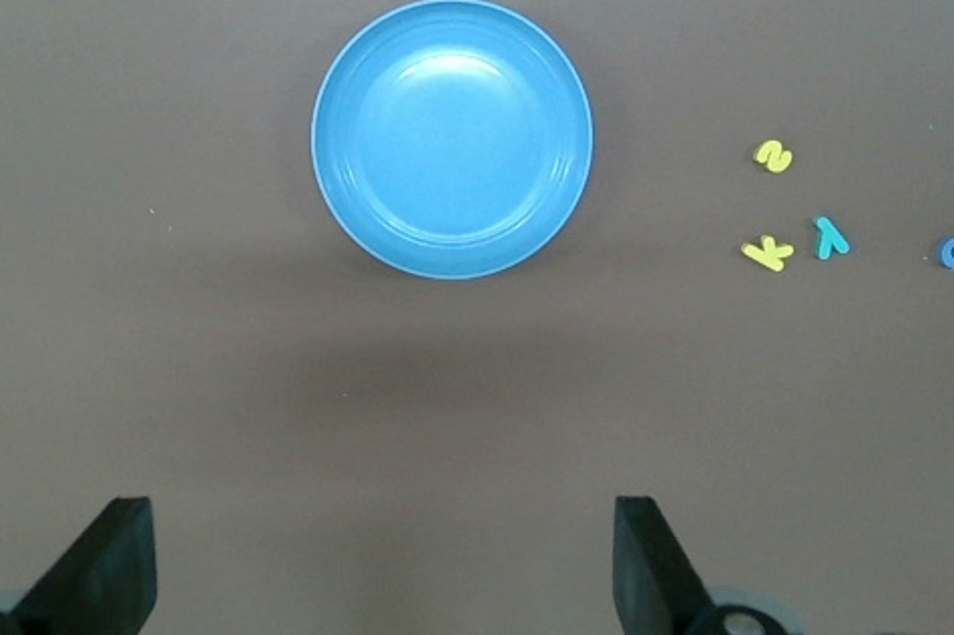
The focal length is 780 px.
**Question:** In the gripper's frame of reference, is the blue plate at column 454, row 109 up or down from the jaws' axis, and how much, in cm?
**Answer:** Up by 10.6 centimetres.

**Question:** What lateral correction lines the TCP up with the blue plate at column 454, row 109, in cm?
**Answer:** Right by 2.3 centimetres.

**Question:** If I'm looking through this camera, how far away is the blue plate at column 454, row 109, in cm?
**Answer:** 55.8 centimetres.

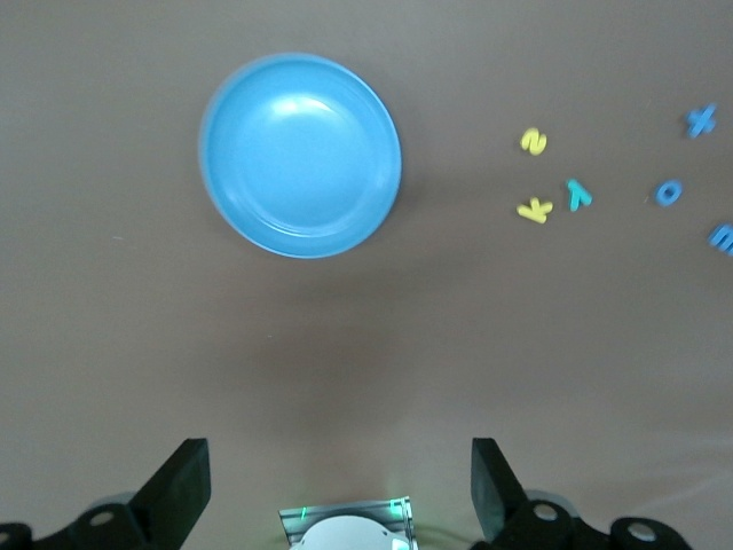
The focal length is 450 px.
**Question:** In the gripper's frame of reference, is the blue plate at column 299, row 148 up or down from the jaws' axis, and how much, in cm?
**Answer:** Up by 17.0 centimetres.

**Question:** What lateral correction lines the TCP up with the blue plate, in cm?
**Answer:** Left by 6.2 centimetres.

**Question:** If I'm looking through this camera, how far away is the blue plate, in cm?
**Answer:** 45.1 centimetres.

